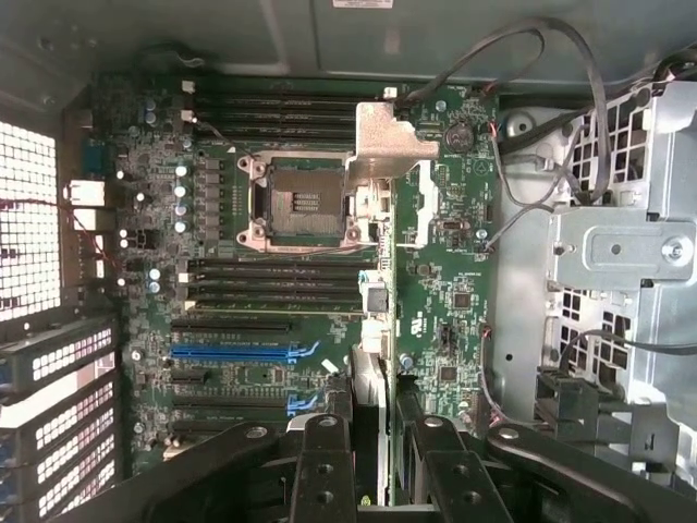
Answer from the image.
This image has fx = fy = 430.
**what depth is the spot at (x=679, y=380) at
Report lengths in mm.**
258

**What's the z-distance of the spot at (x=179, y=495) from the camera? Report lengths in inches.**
3.1

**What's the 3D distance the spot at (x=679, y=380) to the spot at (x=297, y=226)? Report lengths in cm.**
26.7

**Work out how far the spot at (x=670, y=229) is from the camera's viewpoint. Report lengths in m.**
0.252

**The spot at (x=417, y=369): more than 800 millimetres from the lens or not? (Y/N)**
N.

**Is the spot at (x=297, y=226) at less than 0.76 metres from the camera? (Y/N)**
Y.

